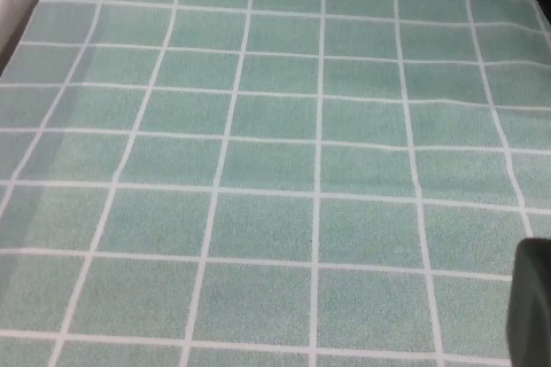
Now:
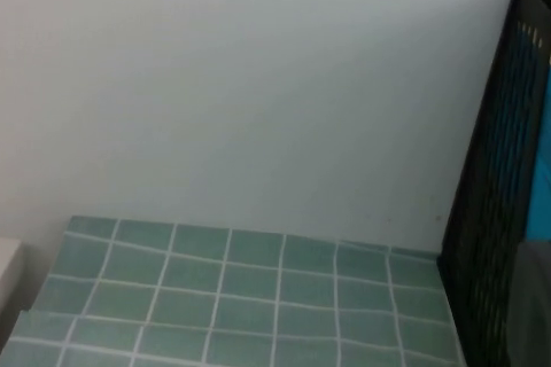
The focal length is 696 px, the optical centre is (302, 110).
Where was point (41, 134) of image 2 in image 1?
out of view
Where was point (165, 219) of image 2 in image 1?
out of view
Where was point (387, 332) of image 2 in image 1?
out of view
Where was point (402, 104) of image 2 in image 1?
out of view
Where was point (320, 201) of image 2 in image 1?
out of view
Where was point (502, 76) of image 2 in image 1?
out of view
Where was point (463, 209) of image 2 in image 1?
out of view
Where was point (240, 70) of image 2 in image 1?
out of view
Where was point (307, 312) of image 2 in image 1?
out of view
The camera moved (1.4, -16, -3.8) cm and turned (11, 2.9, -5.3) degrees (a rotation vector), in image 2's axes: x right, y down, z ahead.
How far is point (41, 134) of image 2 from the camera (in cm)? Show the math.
Same point in image 1: out of view, so can't triangulate
Depth by eye: about 56.5 cm
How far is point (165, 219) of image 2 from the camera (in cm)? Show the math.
Same point in image 1: out of view, so can't triangulate
Depth by eye: about 61.1 cm
